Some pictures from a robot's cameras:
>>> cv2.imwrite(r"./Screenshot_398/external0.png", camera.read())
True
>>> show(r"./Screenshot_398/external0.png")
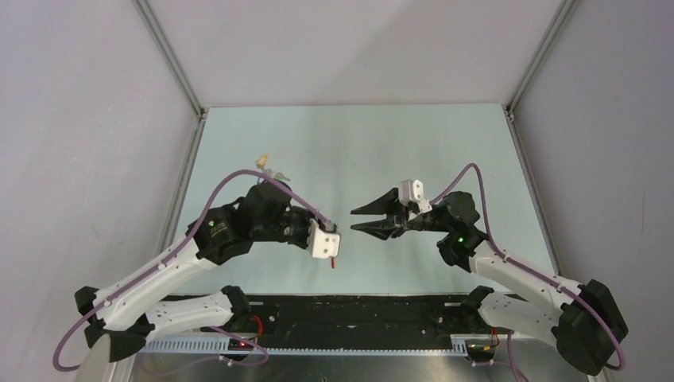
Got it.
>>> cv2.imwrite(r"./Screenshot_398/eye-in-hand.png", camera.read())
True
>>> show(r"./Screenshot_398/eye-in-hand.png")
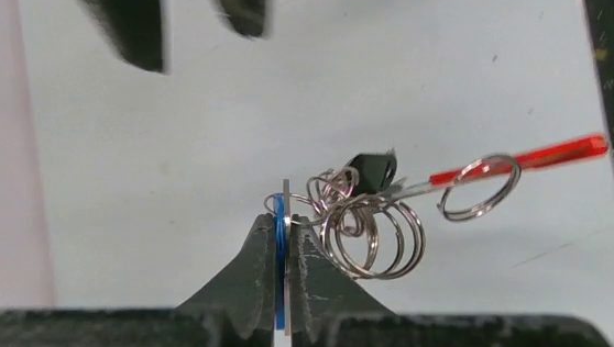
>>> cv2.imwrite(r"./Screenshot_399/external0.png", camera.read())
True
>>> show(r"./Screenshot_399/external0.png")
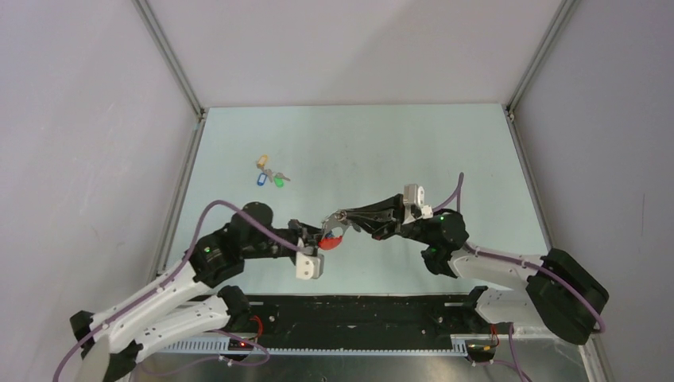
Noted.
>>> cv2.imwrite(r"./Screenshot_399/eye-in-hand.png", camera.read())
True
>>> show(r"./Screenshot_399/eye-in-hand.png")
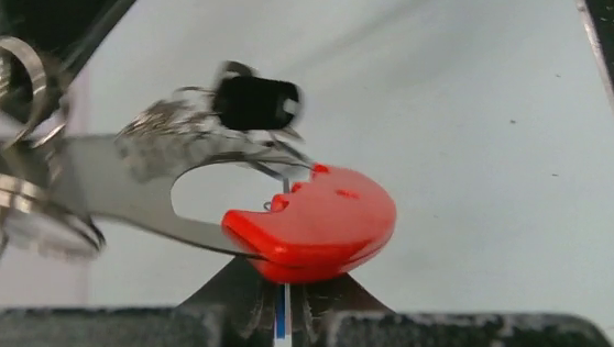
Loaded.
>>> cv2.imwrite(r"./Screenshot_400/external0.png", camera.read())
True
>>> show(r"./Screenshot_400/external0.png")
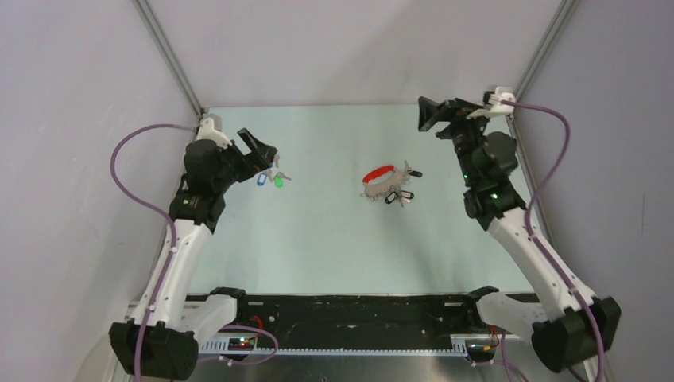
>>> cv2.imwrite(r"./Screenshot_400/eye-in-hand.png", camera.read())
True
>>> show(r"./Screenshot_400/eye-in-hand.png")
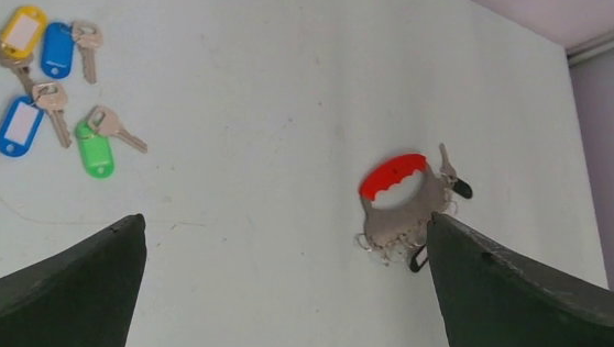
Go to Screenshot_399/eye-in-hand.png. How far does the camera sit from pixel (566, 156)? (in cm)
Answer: 31.1 centimeters
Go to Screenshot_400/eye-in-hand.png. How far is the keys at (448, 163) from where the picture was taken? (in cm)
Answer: 62.6 centimeters
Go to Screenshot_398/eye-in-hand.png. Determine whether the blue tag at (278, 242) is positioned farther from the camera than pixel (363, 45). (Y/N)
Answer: N
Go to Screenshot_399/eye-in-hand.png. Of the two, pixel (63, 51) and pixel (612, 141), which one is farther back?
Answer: pixel (612, 141)
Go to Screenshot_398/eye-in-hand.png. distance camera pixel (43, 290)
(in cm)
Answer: 68.3 centimeters
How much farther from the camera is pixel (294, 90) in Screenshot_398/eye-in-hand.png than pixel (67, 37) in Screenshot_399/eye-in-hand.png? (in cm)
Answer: 33.6 centimeters
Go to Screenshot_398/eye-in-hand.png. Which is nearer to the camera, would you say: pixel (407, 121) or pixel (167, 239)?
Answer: pixel (407, 121)
